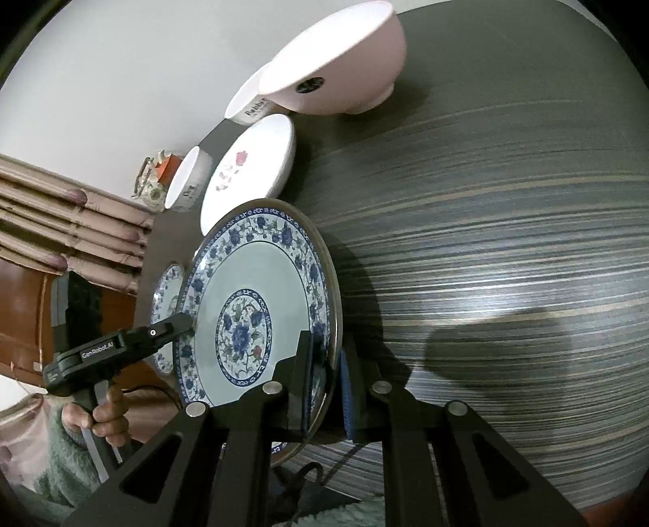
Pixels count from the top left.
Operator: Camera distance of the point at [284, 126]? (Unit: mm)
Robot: ~232 millimetres
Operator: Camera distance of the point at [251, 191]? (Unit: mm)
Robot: ~275 millimetres
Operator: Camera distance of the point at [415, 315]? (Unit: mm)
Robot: ~141 millimetres
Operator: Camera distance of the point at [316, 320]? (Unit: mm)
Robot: ~126 millimetres
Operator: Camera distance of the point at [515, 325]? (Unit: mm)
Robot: ~103 millimetres
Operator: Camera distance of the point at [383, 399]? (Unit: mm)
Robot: ~68 millimetres
